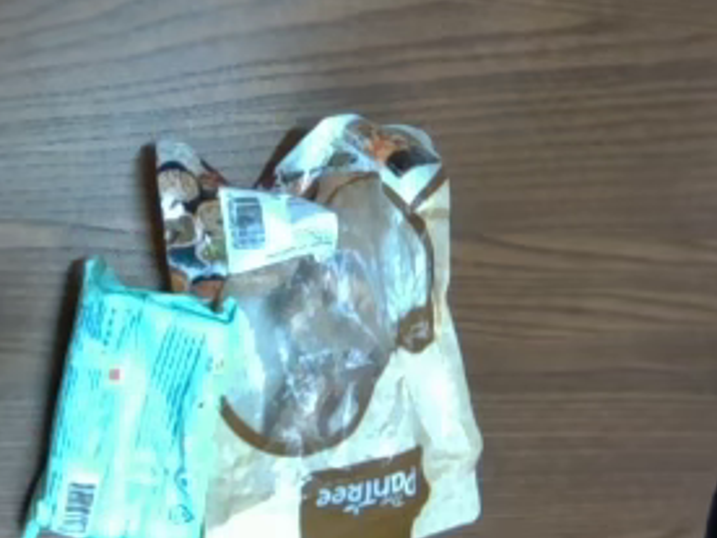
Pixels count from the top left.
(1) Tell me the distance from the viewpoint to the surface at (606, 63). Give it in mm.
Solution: 489 millimeters
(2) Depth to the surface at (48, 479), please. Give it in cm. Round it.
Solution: 35 centimeters
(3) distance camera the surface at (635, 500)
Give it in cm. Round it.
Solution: 51 centimeters
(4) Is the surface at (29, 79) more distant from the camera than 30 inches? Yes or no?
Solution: no
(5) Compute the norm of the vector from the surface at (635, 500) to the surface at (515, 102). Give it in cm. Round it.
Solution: 23 centimeters
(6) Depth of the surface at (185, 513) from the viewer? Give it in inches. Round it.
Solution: 15 inches
